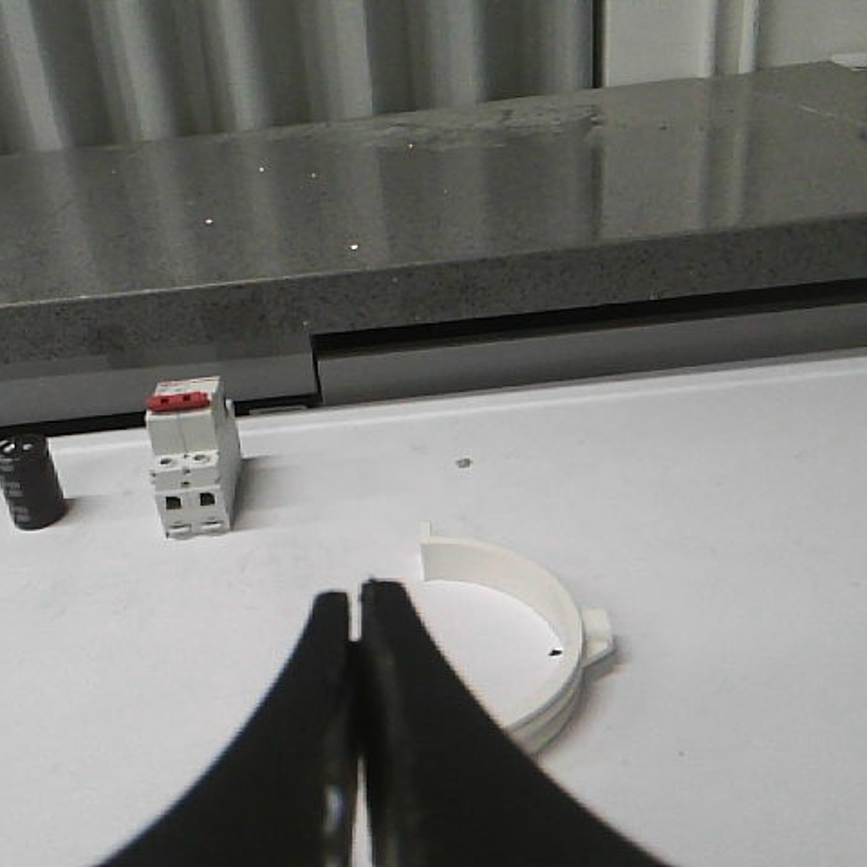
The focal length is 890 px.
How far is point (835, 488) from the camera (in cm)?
45.4
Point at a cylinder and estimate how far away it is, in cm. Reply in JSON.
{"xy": [22, 461], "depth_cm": 48.5}
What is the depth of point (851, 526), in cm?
42.5
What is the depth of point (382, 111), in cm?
104.6
